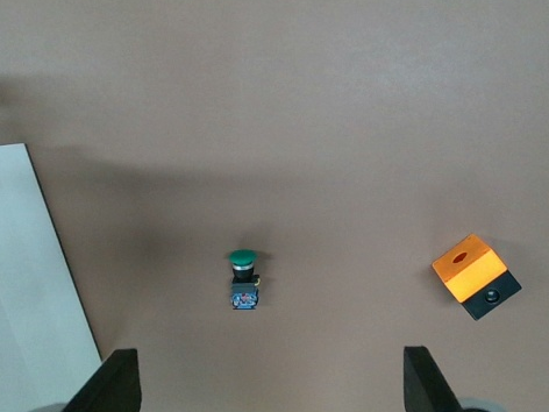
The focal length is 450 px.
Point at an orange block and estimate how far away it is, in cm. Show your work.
Pixel: (466, 268)
Edges: (445, 285), (492, 249)
Size in pixels = sqrt((492 - 445)**2 + (285 - 249)**2) = 59 px
Real size ~ 7.2 cm
Depth = focal length * real size / size in pixels = 450 * 7.2 / 59 = 54.9 cm
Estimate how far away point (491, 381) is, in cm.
65.9
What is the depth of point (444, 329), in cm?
64.8
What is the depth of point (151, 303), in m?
0.664
